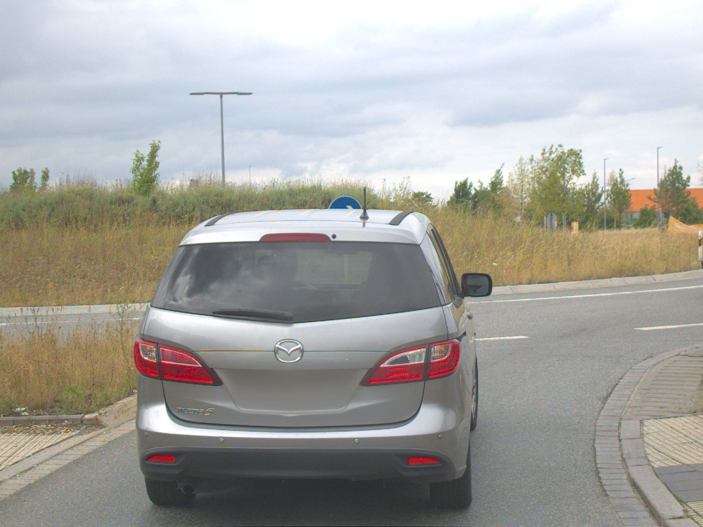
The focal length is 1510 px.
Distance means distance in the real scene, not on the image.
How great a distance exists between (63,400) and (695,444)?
15.4ft

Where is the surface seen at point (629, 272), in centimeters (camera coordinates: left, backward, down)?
(-510, -2767, 15)

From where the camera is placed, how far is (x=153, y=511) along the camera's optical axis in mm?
7618

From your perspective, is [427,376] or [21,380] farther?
[21,380]

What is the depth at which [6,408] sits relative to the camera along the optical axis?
36.7 feet

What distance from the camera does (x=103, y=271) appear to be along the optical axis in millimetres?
26006

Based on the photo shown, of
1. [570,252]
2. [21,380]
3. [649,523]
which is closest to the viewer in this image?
[649,523]

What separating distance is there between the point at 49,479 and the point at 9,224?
71.1ft

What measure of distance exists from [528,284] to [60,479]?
663 inches

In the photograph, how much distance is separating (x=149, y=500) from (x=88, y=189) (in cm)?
2415

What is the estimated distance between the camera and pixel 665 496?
824 centimetres

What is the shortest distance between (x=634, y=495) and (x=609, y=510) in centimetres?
38

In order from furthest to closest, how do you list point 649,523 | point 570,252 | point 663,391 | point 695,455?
1. point 570,252
2. point 663,391
3. point 695,455
4. point 649,523

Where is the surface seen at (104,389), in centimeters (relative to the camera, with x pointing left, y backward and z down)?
(199, -1211, 101)

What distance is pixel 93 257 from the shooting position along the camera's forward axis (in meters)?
26.7

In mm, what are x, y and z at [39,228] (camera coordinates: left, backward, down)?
(6263, -30124, -693)

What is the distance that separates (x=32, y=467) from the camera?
9560 mm

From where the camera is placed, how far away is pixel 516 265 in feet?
85.1

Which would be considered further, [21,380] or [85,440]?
[21,380]

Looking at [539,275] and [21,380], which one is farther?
[539,275]

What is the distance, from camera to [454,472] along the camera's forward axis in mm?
7110

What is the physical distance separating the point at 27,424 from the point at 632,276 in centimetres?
1799

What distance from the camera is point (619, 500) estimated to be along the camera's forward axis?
8297 millimetres
